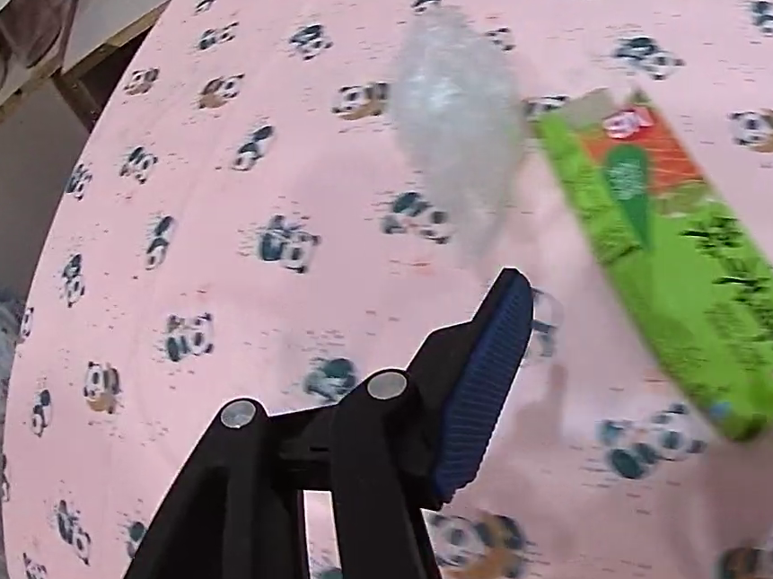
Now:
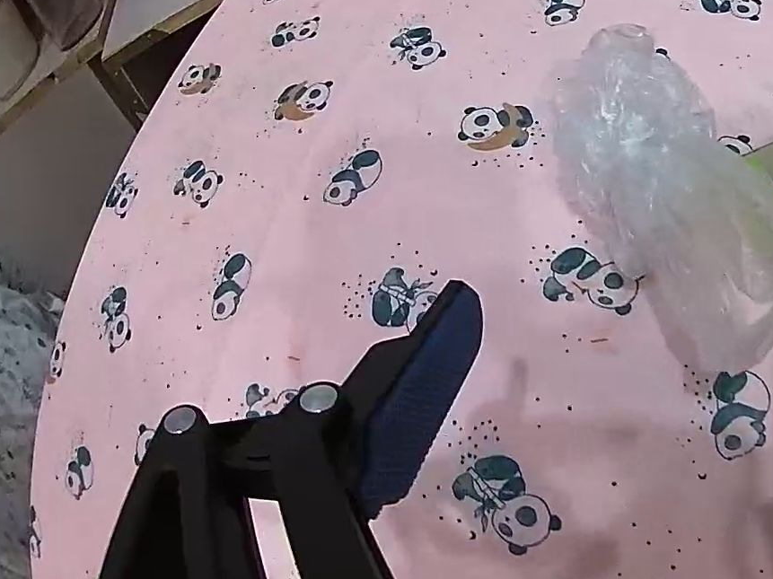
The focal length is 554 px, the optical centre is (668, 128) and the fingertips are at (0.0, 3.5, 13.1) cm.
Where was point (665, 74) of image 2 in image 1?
[475, 44]
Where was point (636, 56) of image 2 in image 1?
[447, 29]
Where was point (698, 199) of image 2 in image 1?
[481, 141]
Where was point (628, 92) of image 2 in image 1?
[435, 58]
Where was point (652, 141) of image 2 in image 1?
[454, 96]
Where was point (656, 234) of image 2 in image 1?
[450, 172]
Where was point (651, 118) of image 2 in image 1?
[455, 79]
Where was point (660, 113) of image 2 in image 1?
[464, 75]
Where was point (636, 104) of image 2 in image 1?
[442, 68]
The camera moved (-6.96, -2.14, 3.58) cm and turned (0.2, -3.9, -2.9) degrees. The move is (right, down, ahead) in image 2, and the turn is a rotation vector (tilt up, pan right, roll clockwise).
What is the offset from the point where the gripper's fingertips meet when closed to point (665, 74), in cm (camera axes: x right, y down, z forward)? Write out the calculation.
Match in image 1: (475, 44)
Lens distortion: too large to triangulate
Depth ≈ 20.2 cm
Right of the camera = (x - centre x) × depth / focal length = (665 - 668) × 20.2 / 554 = -0.1 cm
Down from the camera = (y - centre y) × depth / focal length = (74 - 128) × 20.2 / 554 = -2.0 cm
Offset = (right, down, depth) - fingertips = (-0.1, -2.0, 20.2) - (0.0, 3.5, 13.1) = (-0.1, -5.5, 7.1) cm
Between the fingers? no
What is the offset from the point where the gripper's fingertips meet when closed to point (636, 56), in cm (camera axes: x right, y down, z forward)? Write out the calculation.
Match in image 1: (447, 29)
Lens distortion: too large to triangulate
Depth ≈ 20.3 cm
Right of the camera = (x - centre x) × depth / focal length = (636 - 668) × 20.3 / 554 = -1.2 cm
Down from the camera = (y - centre y) × depth / focal length = (56 - 128) × 20.3 / 554 = -2.6 cm
Offset = (right, down, depth) - fingertips = (-1.2, -2.6, 20.3) - (0.0, 3.5, 13.1) = (-1.2, -6.1, 7.2) cm
Between the fingers? no
